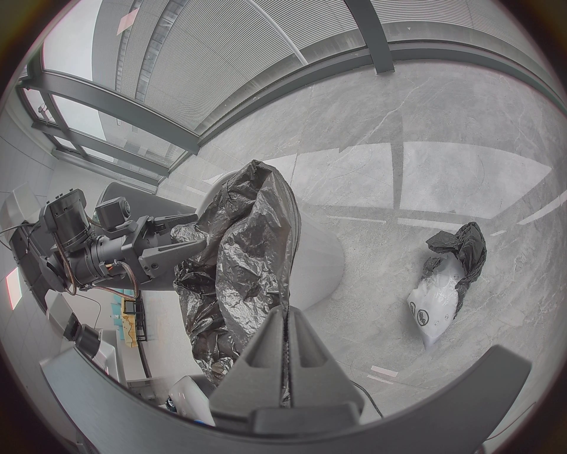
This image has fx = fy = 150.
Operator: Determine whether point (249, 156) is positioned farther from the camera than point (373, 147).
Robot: yes
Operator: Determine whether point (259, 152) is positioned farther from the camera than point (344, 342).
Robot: yes
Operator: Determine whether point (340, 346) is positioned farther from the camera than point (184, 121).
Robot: no
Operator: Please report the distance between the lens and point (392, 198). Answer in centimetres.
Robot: 27.2 centimeters
